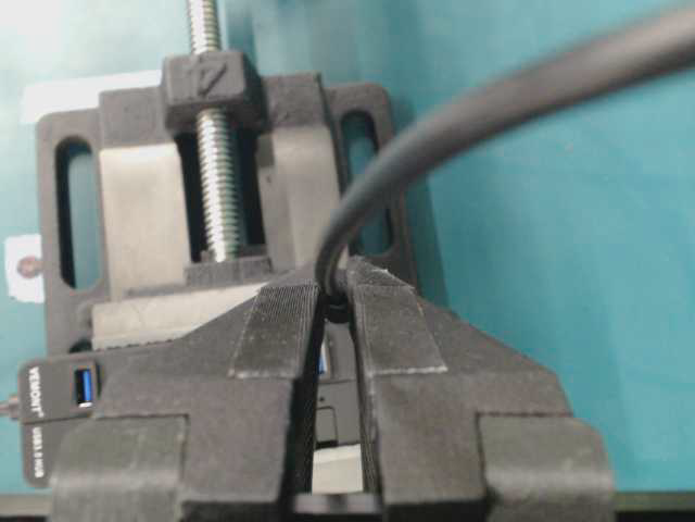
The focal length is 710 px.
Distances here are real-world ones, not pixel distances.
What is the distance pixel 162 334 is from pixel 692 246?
25.3 centimetres

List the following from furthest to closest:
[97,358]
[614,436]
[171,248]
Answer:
1. [614,436]
2. [171,248]
3. [97,358]

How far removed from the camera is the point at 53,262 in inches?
12.04

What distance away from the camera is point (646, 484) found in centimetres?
31.9

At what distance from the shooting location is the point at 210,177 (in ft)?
0.924

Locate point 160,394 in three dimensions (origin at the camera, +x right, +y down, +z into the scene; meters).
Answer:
(-0.024, 0.016, 0.092)

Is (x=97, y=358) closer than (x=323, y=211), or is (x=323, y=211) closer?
(x=97, y=358)

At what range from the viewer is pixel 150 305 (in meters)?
0.261

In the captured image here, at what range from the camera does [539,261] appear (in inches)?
13.19

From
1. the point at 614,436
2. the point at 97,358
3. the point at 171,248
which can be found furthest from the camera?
the point at 614,436

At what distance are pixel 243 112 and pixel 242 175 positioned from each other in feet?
0.128

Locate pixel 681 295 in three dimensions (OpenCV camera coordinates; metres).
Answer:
(0.162, 0.013, 0.338)

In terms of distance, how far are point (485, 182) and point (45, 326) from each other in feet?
0.698

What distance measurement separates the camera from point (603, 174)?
0.346m

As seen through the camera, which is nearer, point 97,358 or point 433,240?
point 97,358

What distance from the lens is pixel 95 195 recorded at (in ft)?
1.064

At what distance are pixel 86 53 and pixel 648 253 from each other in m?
0.286

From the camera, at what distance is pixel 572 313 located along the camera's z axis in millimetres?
331

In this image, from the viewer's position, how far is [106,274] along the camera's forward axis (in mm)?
307

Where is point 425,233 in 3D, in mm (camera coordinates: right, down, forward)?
(38, -16, 333)

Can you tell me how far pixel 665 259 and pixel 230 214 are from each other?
210mm

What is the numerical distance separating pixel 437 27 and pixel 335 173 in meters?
0.107
